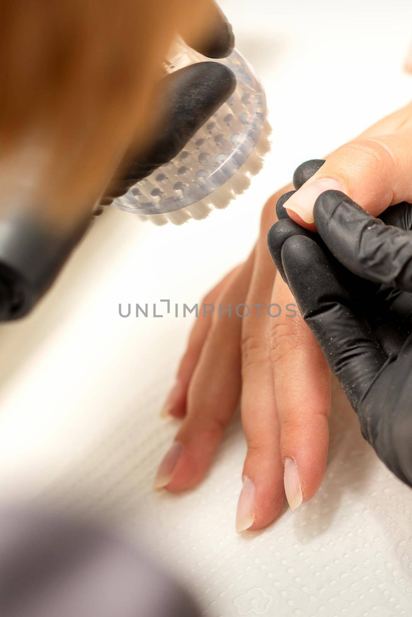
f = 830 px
A grasp on the brush head requires a jaw opening of about 0.058 m.
